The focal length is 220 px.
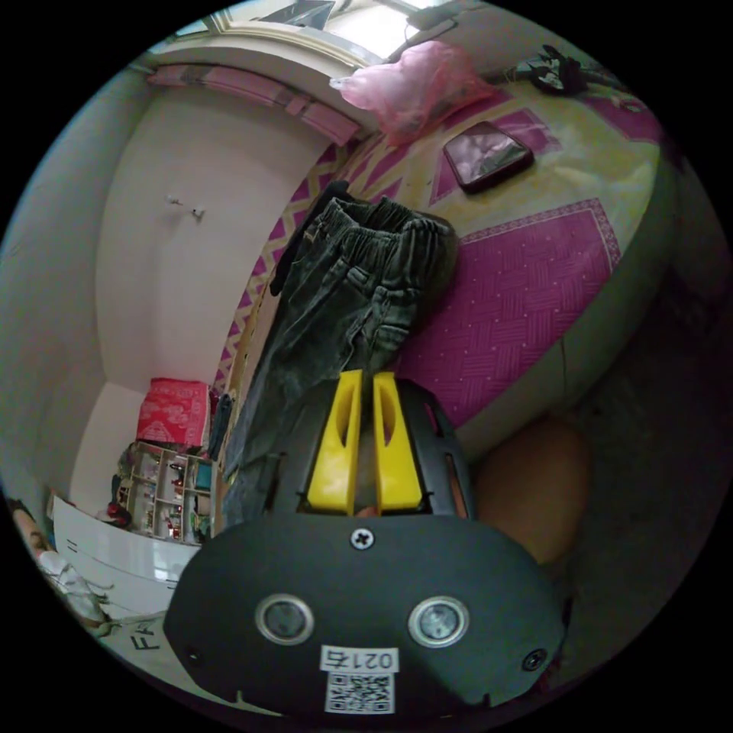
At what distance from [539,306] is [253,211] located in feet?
8.41

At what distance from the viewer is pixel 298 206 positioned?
174.5 centimetres

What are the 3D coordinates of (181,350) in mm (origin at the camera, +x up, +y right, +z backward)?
(342, -2811, -2501)

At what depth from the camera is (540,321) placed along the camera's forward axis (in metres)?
0.13

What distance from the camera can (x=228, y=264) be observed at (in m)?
1.96

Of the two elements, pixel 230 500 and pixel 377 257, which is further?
pixel 230 500

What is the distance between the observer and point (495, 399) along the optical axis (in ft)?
0.47

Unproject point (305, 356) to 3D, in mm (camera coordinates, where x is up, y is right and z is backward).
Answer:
(30, -119, -388)

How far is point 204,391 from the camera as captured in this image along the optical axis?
2996 mm

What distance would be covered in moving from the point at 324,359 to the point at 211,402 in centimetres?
380.1

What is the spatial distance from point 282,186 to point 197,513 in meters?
4.32

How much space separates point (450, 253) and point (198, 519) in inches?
154.39

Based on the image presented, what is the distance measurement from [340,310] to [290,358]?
0.15 m

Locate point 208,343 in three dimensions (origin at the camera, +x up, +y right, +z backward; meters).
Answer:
(0.417, -2.322, -2.595)

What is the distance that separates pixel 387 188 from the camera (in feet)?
1.34

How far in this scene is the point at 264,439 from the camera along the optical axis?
0.49 meters

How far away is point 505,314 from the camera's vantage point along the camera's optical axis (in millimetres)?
151

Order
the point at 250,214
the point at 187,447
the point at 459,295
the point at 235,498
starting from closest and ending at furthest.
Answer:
the point at 459,295 < the point at 235,498 < the point at 250,214 < the point at 187,447

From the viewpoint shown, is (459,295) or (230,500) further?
(230,500)

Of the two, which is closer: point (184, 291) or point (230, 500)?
point (230, 500)

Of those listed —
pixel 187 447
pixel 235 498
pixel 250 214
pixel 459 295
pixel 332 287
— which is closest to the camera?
pixel 459 295

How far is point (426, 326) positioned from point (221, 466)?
1.37 meters

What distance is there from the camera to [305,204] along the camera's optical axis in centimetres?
174.2
